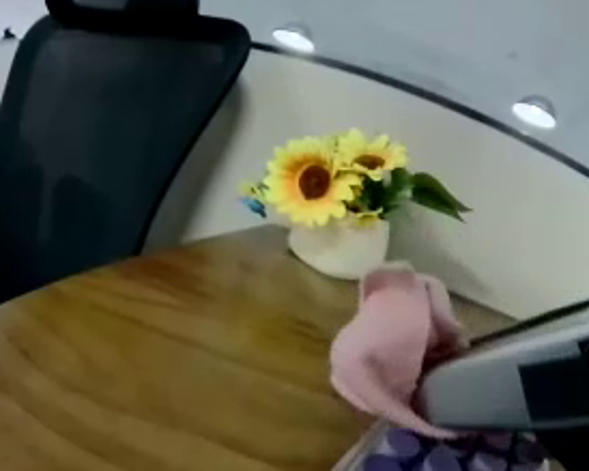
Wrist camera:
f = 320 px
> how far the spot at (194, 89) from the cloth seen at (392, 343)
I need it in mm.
approximately 491 mm
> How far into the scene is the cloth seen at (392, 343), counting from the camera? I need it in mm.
approximately 105 mm
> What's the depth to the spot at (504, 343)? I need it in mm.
approximately 87 mm
